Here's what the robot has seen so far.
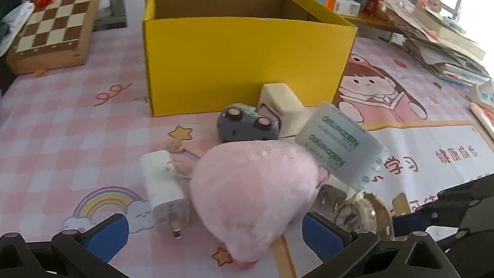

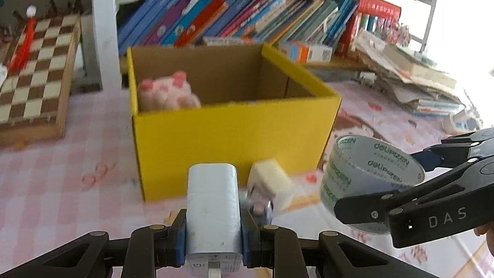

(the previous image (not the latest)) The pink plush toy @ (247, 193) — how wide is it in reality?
0.090 meters
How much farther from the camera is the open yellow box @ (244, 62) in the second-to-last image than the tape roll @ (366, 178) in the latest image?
0.117 meters
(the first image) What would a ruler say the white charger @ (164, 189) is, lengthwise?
0.070 meters
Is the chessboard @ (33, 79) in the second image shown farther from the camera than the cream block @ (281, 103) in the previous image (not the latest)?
yep
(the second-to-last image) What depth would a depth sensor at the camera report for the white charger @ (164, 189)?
0.191 meters
